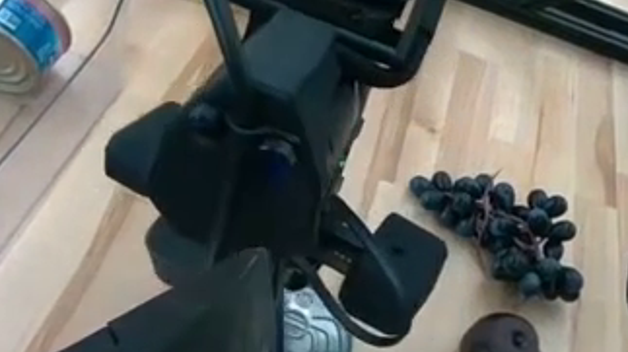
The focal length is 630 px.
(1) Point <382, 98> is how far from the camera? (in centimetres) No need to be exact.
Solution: 58
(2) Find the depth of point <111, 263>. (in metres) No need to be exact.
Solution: 0.44
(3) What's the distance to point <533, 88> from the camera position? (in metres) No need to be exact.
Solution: 0.63
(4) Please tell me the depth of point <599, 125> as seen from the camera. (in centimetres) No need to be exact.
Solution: 62
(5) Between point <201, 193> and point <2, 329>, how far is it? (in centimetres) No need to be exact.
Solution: 25
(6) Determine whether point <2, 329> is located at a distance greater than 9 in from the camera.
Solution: Yes.
